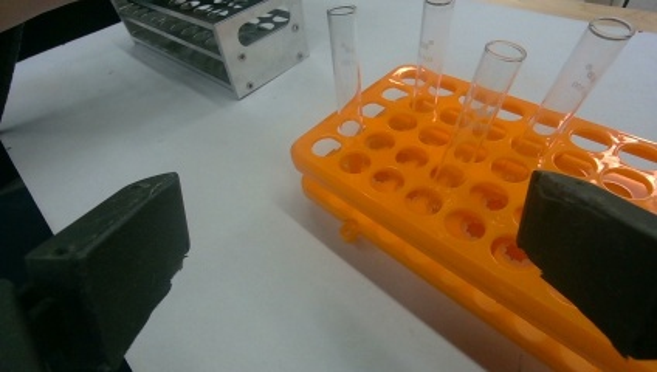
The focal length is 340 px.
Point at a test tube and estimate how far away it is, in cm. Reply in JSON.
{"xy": [347, 56], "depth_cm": 18.0}
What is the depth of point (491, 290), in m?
0.138
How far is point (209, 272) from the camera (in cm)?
21.0
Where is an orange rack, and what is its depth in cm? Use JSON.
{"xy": [366, 161], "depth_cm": 19.2}
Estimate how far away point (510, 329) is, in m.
0.146
